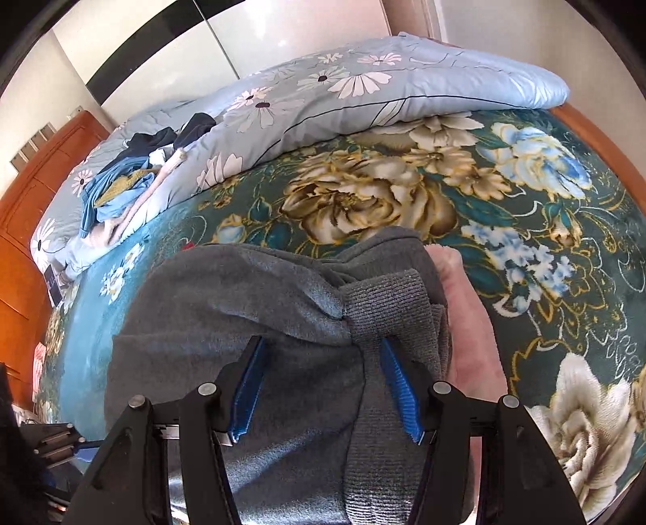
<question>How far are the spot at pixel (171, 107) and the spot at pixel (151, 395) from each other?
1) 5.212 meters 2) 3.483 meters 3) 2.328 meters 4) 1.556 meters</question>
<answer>4) 1.556 meters</answer>
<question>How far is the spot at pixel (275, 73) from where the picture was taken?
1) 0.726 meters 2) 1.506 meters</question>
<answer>1) 0.726 meters</answer>
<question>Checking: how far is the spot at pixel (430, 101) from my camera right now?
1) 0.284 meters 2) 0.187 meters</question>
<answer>1) 0.284 meters</answer>
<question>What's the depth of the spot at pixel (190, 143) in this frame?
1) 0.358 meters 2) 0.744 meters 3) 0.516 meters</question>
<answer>3) 0.516 meters</answer>
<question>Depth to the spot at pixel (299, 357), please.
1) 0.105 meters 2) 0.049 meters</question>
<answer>1) 0.105 meters</answer>
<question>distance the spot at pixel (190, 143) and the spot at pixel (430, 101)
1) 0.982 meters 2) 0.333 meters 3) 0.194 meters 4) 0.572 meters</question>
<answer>4) 0.572 meters</answer>
